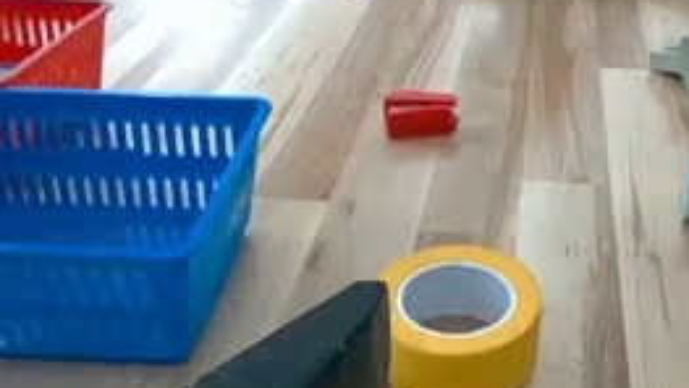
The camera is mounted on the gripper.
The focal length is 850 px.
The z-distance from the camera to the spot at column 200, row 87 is 532 millimetres.
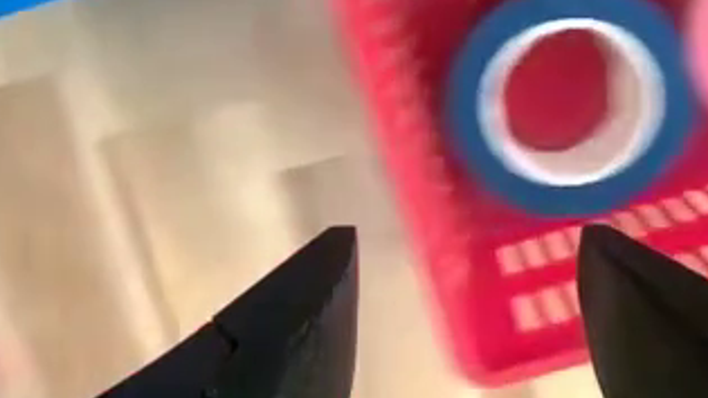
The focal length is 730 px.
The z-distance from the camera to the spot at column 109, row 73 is 210 millimetres.
